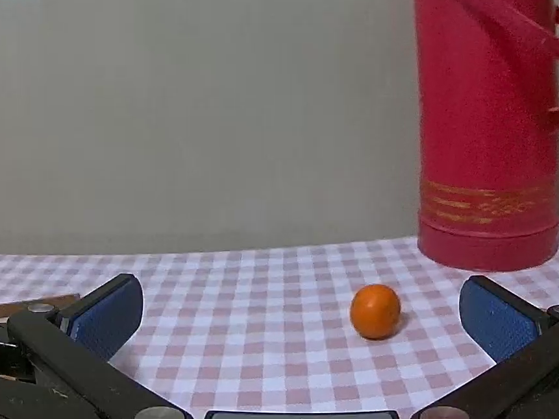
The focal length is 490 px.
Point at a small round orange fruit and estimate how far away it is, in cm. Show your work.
Position in the image: (374, 312)
Edges: (348, 312), (402, 312)
Apparent size = 402 - 348 = 54 px
True size ~ 3.8 cm
Depth = focal length * true size / apparent size = 490 * 3.8 / 54 = 34.5 cm
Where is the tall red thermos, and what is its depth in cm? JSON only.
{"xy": [494, 83], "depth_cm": 39.2}
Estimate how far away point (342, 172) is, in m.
0.55
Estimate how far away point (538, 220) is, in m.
0.41
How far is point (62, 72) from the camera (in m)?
0.52
